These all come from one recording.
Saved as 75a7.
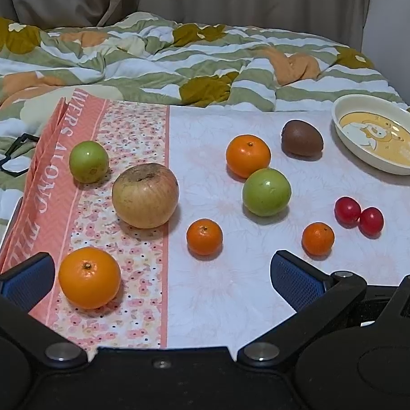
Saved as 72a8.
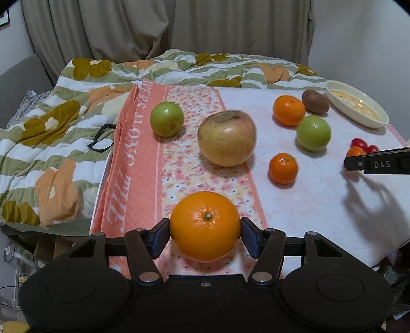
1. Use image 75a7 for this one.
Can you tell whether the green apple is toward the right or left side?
Right.
